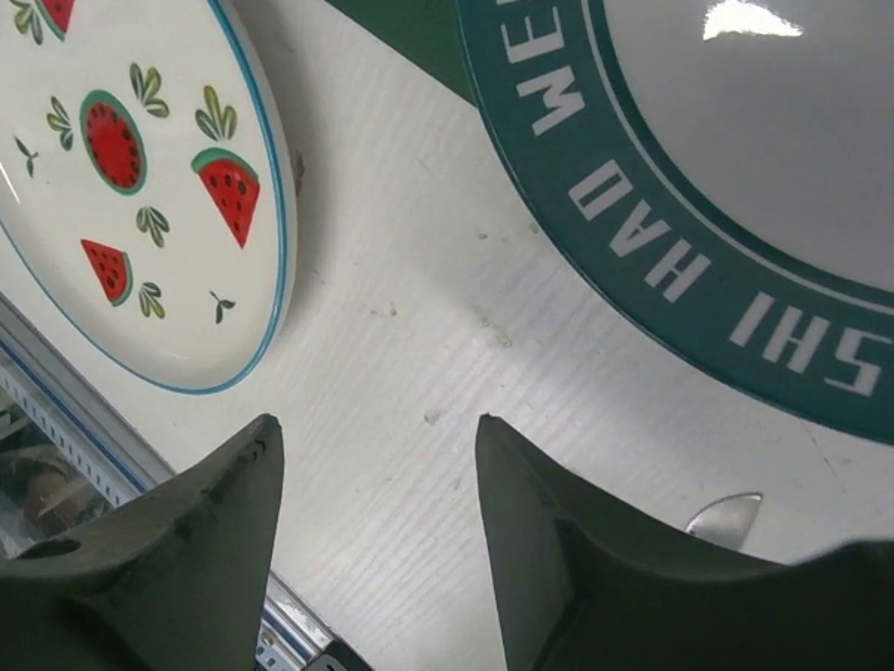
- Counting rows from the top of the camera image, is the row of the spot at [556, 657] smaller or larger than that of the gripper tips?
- larger
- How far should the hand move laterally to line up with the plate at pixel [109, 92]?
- left by 10.6 centimeters
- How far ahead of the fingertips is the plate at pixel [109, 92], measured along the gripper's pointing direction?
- about 15.5 centimeters
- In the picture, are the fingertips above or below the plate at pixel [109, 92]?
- below
